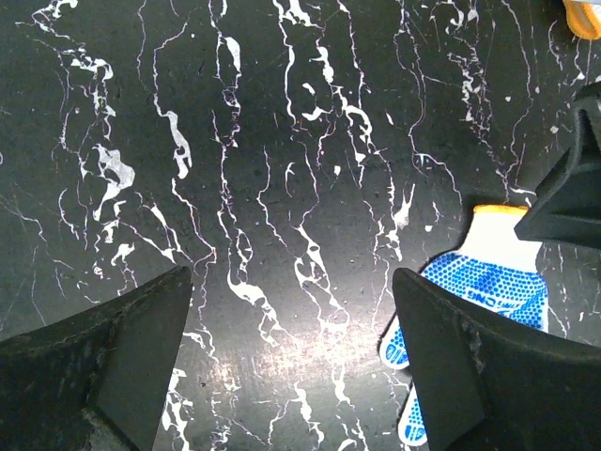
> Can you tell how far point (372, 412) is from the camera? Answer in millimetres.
316
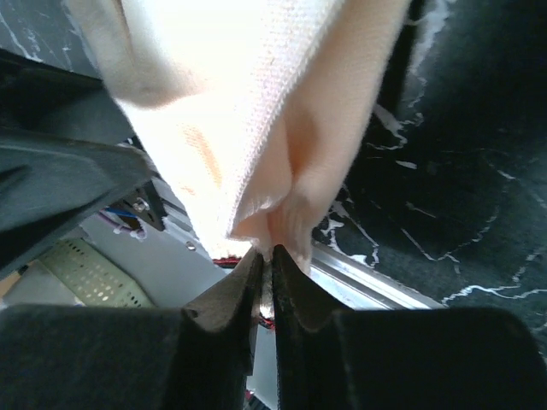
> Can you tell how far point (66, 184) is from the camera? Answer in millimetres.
108
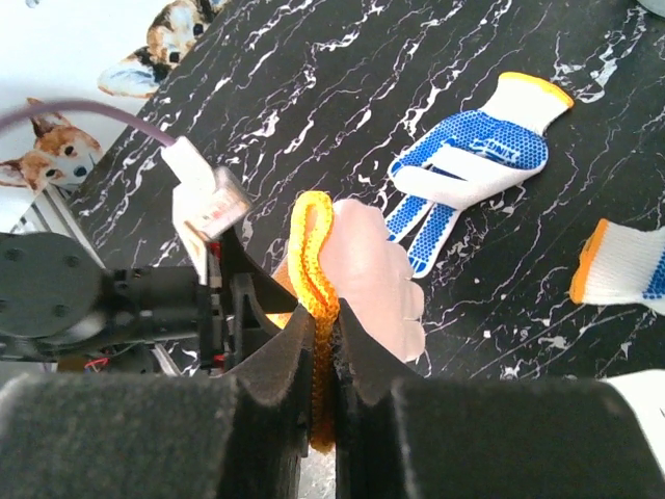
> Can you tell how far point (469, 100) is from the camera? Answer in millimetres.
429
